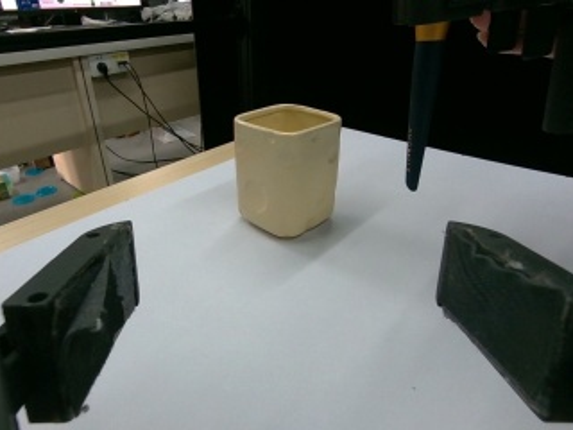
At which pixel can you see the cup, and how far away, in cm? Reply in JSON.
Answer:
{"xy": [287, 169], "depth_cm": 34.3}

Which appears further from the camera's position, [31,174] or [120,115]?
[31,174]

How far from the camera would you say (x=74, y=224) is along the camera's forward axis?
40.1 cm

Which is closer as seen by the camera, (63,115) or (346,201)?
(346,201)

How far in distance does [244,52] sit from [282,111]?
1108mm

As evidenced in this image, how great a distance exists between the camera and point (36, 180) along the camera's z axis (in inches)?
79.81

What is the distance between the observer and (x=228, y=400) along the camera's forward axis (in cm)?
23.2

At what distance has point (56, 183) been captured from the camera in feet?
6.544

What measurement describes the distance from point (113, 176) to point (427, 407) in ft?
6.612

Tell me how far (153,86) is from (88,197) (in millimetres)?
1368

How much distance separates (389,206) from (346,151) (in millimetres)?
181

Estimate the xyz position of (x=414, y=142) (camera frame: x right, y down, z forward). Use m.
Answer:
(0.087, -0.050, 0.274)

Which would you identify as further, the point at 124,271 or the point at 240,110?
the point at 240,110

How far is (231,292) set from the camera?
31.6cm

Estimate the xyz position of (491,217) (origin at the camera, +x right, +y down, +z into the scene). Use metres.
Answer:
(0.222, 0.003, 0.439)

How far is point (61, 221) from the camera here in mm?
428

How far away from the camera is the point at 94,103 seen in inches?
59.27

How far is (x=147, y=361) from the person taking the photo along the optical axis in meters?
0.254
